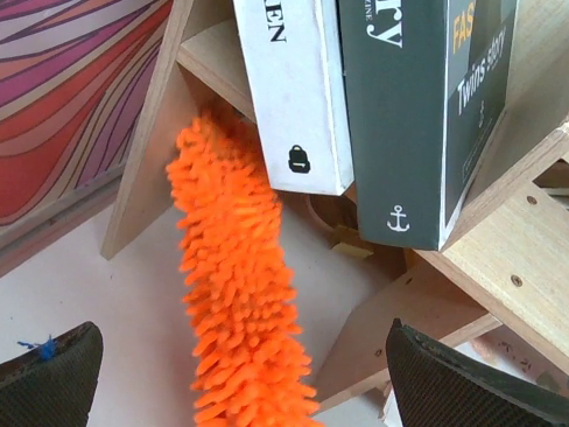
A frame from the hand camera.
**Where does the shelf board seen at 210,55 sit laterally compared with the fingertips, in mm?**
19 mm to the left.

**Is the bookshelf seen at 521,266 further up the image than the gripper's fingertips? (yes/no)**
Yes.

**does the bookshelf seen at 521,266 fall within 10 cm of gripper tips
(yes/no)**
No.

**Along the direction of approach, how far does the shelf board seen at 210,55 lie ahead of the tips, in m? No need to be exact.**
About 0.18 m.

